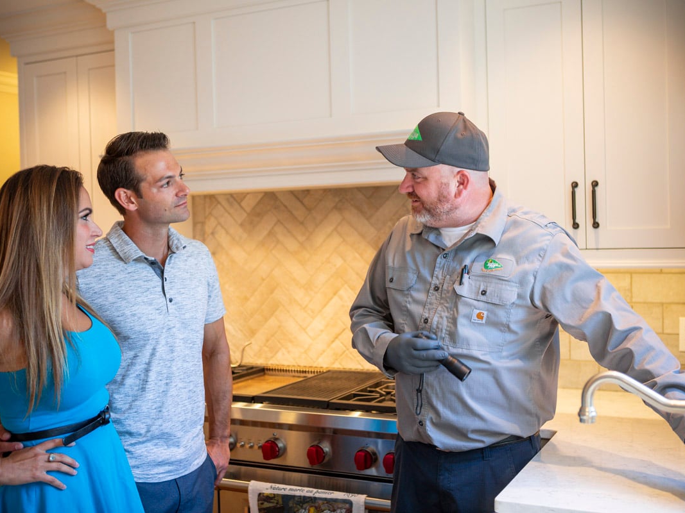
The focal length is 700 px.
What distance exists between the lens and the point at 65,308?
5.23ft

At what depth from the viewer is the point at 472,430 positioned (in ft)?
5.54

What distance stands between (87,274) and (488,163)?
110 centimetres

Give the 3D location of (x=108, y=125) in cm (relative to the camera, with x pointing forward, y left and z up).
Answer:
(301, 102, 57)

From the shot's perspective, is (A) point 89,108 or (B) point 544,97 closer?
(B) point 544,97

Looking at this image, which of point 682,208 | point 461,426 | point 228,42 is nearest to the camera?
point 461,426

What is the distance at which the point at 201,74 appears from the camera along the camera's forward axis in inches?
107

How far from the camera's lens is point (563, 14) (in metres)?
2.33

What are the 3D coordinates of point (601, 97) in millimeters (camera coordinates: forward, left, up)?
(2304, -850, 521)

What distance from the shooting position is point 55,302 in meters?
1.51

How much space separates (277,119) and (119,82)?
744 millimetres

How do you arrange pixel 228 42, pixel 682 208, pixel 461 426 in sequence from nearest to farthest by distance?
pixel 461 426 < pixel 682 208 < pixel 228 42

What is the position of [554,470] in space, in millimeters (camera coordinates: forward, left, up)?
(1536, -464, -469)

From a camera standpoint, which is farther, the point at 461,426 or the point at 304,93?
the point at 304,93

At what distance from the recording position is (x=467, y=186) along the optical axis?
1792mm

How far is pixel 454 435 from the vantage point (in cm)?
172

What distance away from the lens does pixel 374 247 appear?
2960 millimetres

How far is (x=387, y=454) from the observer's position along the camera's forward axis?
2.28 meters

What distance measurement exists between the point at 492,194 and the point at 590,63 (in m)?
0.75

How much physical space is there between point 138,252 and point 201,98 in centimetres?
104

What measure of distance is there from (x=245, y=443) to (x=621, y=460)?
53.6 inches

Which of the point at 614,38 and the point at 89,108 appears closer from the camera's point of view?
the point at 614,38

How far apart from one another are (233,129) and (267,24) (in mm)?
412
